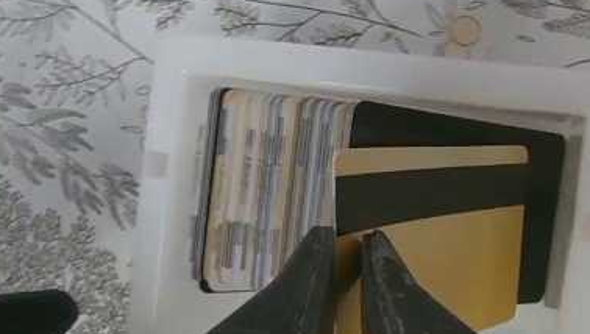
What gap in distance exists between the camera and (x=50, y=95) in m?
0.287

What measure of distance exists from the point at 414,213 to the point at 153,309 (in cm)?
7.6

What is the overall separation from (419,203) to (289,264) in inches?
1.85

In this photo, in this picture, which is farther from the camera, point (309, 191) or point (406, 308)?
point (309, 191)

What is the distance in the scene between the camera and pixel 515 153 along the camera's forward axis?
173 millimetres

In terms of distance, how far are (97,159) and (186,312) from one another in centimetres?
11.7

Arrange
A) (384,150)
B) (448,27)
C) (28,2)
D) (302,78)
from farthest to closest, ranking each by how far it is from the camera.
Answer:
1. (28,2)
2. (448,27)
3. (302,78)
4. (384,150)

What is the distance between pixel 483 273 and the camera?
0.570 ft

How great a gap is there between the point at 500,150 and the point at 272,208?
0.200 ft

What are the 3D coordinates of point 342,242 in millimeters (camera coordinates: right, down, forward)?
(10, 15, 138)

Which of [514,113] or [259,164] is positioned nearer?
[514,113]

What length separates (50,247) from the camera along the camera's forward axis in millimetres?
288

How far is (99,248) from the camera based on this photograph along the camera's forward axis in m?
0.281

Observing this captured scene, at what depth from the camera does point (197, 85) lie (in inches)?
7.03

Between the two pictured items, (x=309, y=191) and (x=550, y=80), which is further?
(x=309, y=191)

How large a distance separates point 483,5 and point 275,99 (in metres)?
0.093

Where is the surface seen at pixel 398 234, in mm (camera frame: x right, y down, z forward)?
(24, 15, 151)

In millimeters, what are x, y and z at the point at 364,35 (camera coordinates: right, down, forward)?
(25, -47, 241)

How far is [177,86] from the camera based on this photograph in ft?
0.589

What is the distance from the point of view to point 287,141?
177 millimetres

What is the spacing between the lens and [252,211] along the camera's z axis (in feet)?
0.596

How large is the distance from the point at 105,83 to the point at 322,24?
93 millimetres

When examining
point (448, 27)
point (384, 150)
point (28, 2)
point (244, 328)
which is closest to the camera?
point (244, 328)
